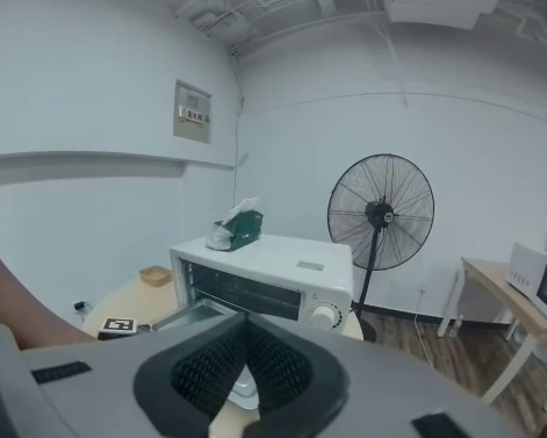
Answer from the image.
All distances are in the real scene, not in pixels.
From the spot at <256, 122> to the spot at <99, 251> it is 204 cm.
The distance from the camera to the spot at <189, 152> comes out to 147 cm.
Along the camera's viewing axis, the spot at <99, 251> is 92 cm out.
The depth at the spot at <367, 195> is 113 cm.
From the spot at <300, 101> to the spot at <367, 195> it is 127 cm.
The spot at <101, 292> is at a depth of 91 cm.
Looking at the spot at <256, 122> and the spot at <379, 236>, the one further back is the spot at <256, 122>.
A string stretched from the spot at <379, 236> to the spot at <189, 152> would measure 174 cm.
